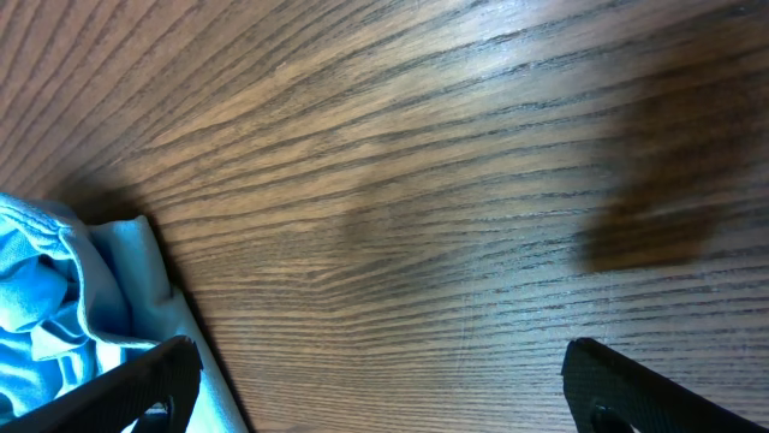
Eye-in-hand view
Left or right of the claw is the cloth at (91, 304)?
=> Left.
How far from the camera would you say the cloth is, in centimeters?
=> About 17.3 centimetres.
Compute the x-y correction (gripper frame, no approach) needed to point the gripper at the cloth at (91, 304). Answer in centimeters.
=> 13.0 centimetres to the left, then 3.7 centimetres down.
